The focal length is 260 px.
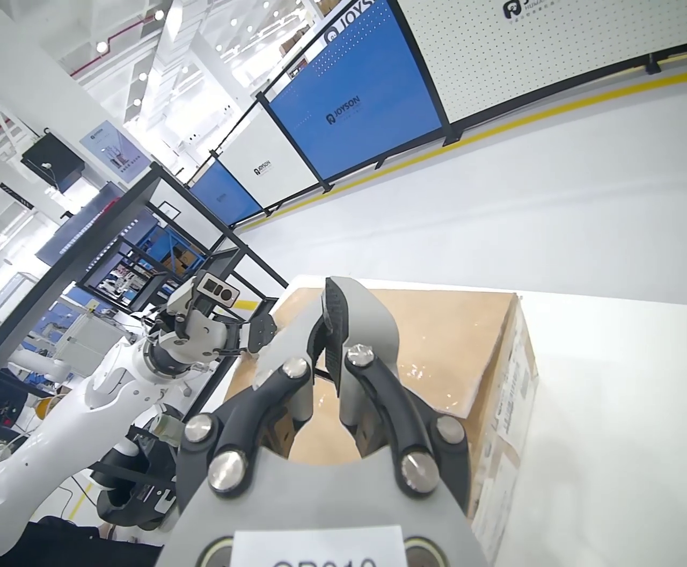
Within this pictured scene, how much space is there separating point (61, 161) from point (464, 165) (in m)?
3.462

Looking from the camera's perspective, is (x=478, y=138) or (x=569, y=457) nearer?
(x=569, y=457)

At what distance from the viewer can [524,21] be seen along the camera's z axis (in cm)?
131.9

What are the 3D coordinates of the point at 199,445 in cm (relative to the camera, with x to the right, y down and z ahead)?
(-3.4, 4.3, 6.5)

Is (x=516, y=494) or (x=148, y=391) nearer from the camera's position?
(x=516, y=494)

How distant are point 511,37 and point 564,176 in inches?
38.39

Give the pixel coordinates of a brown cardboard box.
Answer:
(451, 343)

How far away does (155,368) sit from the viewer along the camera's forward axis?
32.4 centimetres

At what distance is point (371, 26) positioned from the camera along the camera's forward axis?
166.7cm

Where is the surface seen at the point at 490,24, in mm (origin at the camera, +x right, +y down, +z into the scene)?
(926, -1495, 1408)

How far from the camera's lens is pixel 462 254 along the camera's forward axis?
1.289 meters

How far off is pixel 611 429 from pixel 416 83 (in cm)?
228.4

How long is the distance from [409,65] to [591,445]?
7.485 feet

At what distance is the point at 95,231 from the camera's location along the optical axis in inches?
24.11

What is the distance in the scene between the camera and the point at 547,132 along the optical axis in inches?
56.00

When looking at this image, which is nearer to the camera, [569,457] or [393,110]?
[569,457]

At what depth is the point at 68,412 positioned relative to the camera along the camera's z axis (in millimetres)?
331

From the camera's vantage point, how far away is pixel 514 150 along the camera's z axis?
4.989 feet
